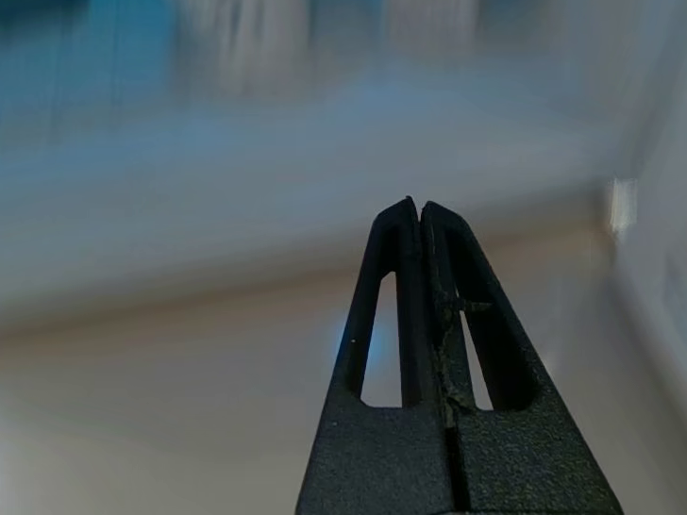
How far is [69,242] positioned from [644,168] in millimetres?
224

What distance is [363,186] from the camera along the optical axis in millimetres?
248

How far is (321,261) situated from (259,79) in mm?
86

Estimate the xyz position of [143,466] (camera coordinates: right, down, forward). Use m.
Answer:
(-0.085, 0.089, 0.265)

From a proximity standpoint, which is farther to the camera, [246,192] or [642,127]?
[246,192]

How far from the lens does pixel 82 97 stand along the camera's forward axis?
293 mm

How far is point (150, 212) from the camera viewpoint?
25.8cm

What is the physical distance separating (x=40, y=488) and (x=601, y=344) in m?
0.247

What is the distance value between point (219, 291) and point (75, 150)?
0.089 metres

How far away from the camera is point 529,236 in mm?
281

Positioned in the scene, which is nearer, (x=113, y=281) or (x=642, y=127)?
(x=642, y=127)

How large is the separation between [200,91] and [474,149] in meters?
0.125

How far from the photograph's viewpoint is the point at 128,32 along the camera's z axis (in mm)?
304

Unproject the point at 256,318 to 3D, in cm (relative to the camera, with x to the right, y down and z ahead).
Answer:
(-4.0, 2.8, 28.4)

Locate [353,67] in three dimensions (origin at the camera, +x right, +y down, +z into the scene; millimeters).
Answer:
(4, -84, 271)

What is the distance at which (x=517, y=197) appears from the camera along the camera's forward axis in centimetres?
25.1

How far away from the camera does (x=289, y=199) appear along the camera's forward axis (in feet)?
0.824

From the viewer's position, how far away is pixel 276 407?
26.6 centimetres

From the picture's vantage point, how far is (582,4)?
218 mm

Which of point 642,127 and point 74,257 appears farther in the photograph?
point 74,257

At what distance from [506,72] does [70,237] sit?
0.195 metres
